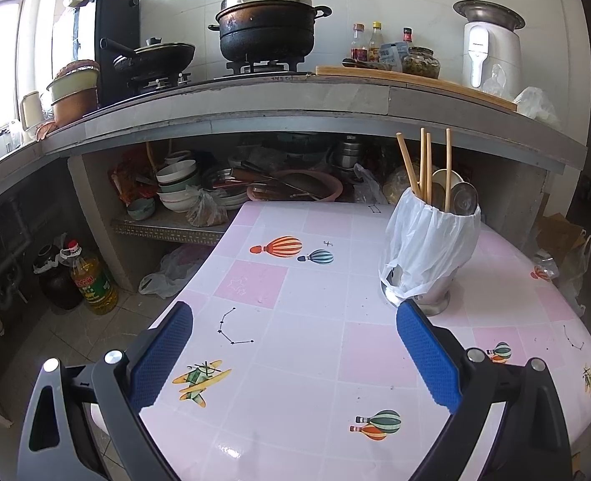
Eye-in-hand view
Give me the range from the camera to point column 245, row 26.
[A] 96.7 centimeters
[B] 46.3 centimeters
[B] 46.3 centimeters
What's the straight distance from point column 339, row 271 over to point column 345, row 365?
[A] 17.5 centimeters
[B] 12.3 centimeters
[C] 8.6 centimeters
[A] 17.5 centimeters
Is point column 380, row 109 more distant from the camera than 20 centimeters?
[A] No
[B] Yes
[B] Yes
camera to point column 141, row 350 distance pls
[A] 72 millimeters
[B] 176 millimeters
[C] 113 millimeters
[A] 72 millimeters
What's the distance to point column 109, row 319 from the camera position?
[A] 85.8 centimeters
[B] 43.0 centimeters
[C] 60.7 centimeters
[A] 85.8 centimeters
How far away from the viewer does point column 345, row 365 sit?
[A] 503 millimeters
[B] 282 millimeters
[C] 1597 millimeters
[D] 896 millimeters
[B] 282 millimeters
